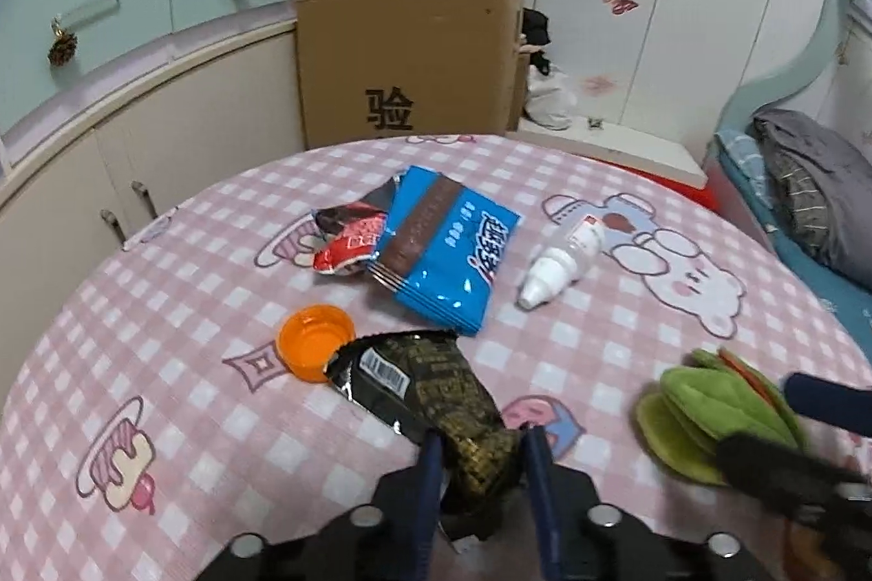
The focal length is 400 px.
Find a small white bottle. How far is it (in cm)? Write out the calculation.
Location: (573, 248)
Endpoints: (543, 250), (578, 278)
Size in pixels = √((578 - 543)² + (278 - 250)²) = 45 px
Actual size ≈ 2.1 cm
Distance = focal length · actual size / size in pixels = 400 · 2.1 / 45 = 18.7 cm
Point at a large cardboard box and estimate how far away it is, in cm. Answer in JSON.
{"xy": [390, 59], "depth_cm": 62.9}
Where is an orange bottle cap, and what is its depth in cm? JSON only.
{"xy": [311, 336], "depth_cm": 14.7}
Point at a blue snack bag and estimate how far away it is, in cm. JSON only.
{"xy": [444, 240], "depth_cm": 16.1}
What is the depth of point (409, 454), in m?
0.130
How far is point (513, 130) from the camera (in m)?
1.089
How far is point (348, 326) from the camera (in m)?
0.148
